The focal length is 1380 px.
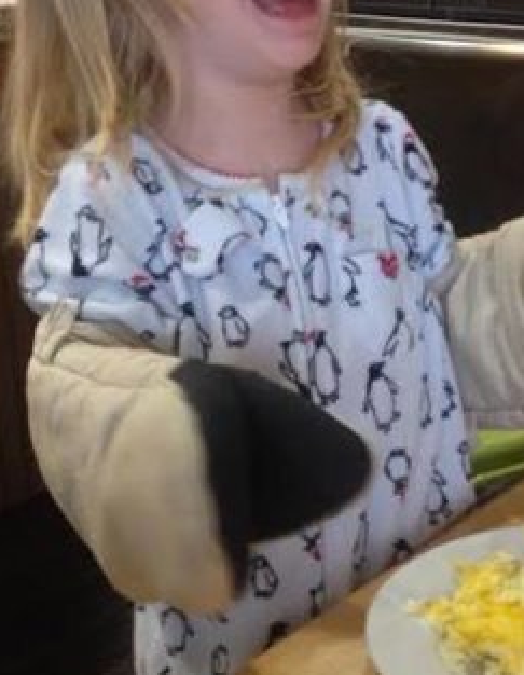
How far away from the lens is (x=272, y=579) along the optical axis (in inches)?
38.3

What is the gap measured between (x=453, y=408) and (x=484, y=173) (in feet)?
6.66

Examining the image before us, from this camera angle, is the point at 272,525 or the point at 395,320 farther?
the point at 395,320

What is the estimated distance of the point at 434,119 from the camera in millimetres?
2992

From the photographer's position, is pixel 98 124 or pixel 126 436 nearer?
pixel 126 436

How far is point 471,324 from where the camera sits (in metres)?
0.97

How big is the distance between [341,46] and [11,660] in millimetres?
1208

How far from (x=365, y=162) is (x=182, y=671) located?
1.29 feet

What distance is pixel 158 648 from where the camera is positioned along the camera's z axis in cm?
99

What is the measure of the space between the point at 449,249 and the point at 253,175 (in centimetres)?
16

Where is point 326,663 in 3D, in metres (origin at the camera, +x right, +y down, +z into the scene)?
(0.03, 0.17, 0.71)

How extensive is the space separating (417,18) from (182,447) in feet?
8.28

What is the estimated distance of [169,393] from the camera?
59 centimetres

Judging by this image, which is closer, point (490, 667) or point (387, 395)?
point (490, 667)

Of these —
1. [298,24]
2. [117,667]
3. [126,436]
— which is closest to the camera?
[126,436]

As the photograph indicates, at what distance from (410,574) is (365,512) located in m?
0.25

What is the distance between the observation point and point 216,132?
0.96 metres

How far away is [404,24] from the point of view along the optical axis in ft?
9.75

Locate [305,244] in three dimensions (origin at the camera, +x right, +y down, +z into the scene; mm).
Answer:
(30, -65, 970)

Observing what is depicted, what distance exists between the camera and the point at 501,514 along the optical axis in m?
0.86

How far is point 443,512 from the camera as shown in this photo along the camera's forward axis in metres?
1.06

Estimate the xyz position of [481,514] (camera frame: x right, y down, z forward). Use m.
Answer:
(0.14, 0.11, 0.86)

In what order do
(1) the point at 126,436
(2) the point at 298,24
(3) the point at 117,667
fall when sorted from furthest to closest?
1. (3) the point at 117,667
2. (2) the point at 298,24
3. (1) the point at 126,436
